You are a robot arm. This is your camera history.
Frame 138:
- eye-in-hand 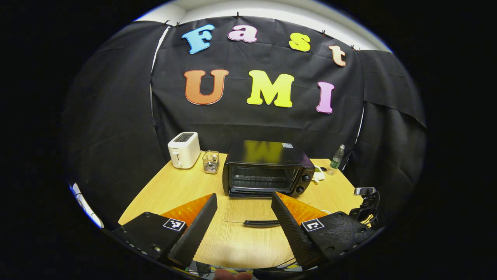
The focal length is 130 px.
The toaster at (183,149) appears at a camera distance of 52 cm.
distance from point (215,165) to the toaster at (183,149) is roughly 18 cm
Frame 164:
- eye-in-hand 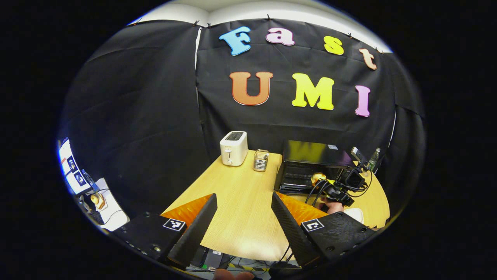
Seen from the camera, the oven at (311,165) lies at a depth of 39 cm.
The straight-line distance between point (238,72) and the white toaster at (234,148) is 61 cm.
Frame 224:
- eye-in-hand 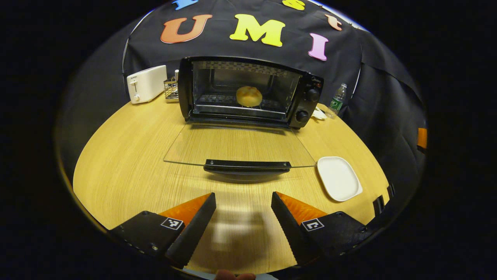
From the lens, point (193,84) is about 22 cm away.
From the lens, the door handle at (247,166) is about 17 cm away.
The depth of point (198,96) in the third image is 27 cm.
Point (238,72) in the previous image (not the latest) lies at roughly 74 cm from the camera.
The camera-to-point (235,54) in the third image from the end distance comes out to 64 cm.
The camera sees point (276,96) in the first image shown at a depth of 78 cm.
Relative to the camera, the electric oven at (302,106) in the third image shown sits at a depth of 26 cm.
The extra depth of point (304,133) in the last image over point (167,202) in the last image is 19 cm.
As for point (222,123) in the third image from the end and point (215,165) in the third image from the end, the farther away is point (222,123) in the third image from the end.
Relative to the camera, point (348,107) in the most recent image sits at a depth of 71 cm.
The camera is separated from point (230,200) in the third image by 16 cm.
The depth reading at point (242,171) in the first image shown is 53 cm.
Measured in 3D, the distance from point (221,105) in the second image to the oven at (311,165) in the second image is 70 cm.
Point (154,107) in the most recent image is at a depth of 32 cm.
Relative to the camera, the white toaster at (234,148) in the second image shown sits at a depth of 60 cm.
